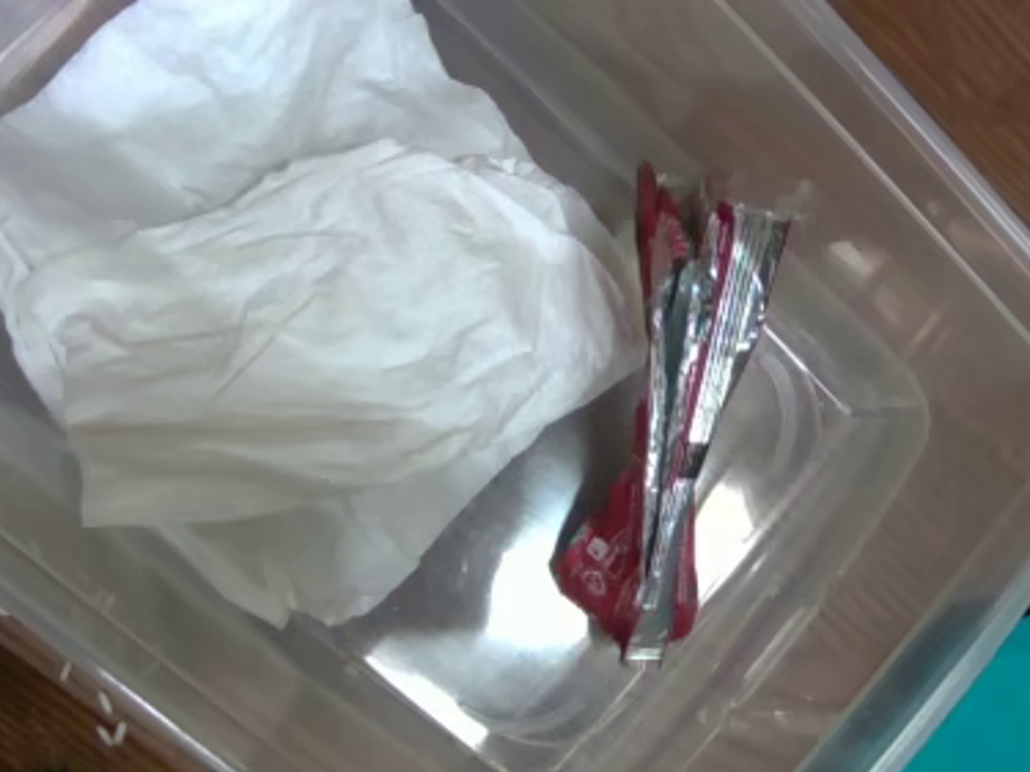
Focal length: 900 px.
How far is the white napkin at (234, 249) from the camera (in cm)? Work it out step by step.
Real span ≈ 15.5 cm
Edges: (70, 62), (460, 506)
Apparent span = √((460 - 70)² + (506 - 62)²) = 591 px
Distance = focal length · real span / apparent span = 900 · 15.5 / 591 = 23.6 cm
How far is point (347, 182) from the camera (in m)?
0.225
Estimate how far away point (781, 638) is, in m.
0.290
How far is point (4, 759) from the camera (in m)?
0.256
